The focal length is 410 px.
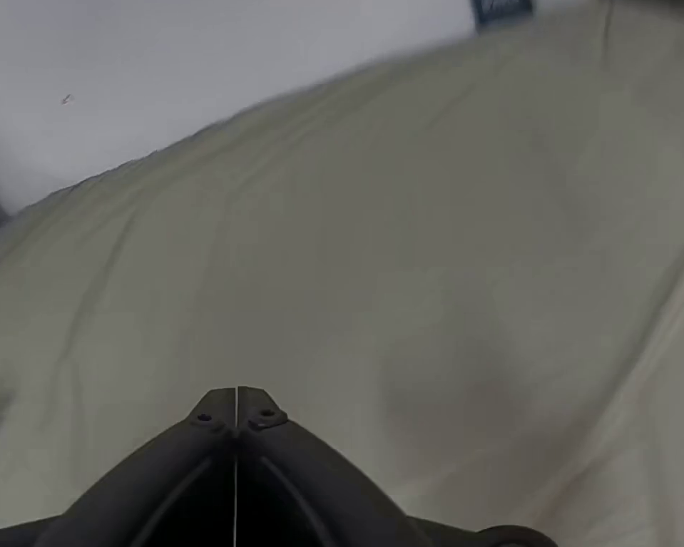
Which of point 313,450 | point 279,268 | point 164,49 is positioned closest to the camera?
point 313,450

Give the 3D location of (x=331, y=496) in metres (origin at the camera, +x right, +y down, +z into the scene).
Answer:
(0.000, 0.041, 0.069)

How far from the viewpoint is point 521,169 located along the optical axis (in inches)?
17.96

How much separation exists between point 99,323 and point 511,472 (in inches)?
20.22

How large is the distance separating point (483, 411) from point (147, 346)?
36.2cm

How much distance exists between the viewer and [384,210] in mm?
487

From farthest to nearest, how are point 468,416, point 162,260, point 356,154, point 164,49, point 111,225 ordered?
point 164,49 → point 111,225 → point 356,154 → point 162,260 → point 468,416

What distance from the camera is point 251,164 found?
0.70 meters

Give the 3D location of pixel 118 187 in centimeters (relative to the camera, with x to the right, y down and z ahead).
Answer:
(-55.1, -21.1, 88.2)

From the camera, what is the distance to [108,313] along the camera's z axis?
0.50 meters

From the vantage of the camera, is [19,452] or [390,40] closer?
[19,452]

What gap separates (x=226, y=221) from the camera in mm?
585

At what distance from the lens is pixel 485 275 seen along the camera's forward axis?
1.231 feet

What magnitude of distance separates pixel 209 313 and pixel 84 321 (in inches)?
8.91

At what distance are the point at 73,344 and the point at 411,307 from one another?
1.459 feet

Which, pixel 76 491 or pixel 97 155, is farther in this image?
pixel 97 155

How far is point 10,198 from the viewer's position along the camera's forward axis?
47.87 inches

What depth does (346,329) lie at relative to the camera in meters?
0.38

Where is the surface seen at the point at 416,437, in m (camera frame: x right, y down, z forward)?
(0.060, 0.122, 0.291)

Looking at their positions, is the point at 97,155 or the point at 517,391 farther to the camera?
the point at 97,155

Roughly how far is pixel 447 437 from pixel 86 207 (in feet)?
3.16

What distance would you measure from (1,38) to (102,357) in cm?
118.6

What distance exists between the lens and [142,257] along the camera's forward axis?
22.99 inches
